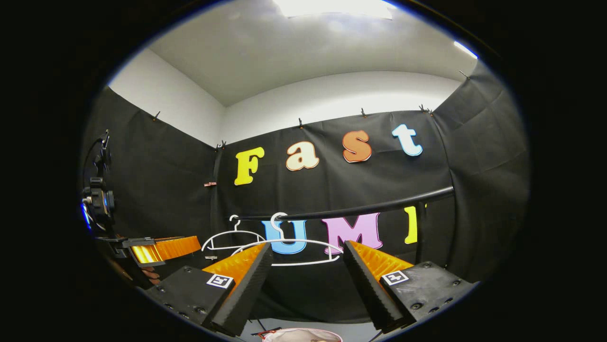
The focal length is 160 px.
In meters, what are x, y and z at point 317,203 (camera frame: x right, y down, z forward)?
(0.074, 0.192, 0.878)

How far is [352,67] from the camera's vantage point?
5.261 ft

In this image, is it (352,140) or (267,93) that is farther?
(267,93)

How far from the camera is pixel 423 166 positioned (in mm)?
775

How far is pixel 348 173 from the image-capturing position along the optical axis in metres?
0.900

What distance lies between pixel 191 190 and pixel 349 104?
1785 mm

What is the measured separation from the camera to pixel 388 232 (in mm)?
704

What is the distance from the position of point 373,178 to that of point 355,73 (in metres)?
1.950

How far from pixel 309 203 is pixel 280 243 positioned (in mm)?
348

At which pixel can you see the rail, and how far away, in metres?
(360, 208), 0.257 metres

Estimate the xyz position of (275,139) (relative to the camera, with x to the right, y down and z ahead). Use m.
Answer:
(-0.222, -0.309, 1.125)

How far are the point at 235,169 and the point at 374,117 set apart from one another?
118.3cm

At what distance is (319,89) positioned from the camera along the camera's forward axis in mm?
1690

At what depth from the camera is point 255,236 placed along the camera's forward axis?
883 millimetres

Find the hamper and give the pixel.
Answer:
(303, 335)

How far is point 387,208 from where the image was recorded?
225 mm

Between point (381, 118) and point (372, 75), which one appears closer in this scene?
point (381, 118)

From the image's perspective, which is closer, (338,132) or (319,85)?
(338,132)

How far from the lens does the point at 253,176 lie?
3.436 feet
